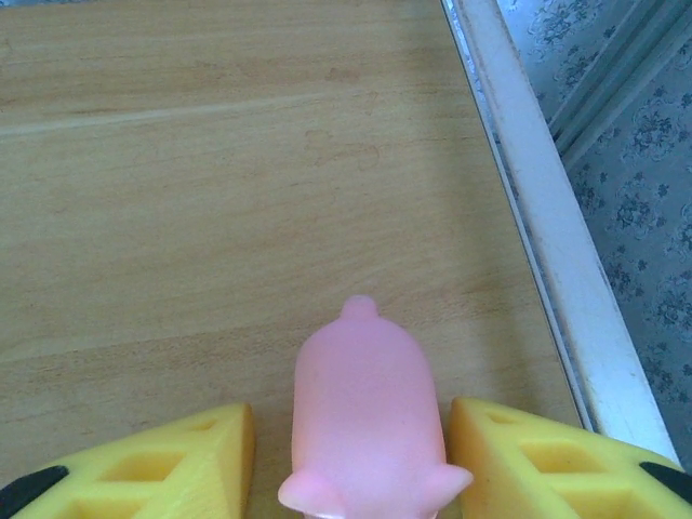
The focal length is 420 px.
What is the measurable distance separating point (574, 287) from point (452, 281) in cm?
3.1

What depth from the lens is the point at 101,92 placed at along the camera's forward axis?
130 mm

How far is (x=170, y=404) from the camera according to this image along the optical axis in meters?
0.098

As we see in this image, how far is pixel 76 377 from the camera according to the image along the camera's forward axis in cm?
9.9

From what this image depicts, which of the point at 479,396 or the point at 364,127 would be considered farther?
the point at 364,127

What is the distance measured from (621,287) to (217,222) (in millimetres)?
535

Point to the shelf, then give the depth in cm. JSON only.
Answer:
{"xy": [216, 162], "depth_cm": 12.2}

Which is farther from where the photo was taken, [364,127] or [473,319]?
[364,127]

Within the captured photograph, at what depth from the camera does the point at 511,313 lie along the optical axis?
10.9cm

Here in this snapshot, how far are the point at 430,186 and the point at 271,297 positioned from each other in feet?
0.180

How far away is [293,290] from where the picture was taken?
0.109 m

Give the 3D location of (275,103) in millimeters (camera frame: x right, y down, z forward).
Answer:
(-22, -49, 131)

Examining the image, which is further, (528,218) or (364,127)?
(364,127)

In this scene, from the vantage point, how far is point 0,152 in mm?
121

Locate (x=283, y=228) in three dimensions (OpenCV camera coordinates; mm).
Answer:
(-17, -9, 115)

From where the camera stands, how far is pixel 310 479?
0.227 feet

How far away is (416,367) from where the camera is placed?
0.271 feet

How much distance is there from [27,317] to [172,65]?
0.086 meters
